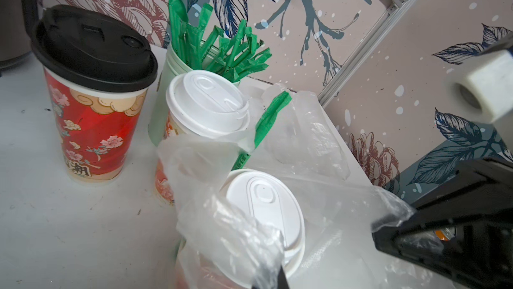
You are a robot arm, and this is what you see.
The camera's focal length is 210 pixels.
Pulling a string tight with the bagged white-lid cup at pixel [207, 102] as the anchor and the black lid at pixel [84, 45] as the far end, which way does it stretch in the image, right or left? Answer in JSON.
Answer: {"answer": "left"}
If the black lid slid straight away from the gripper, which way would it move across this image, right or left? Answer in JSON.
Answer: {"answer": "left"}
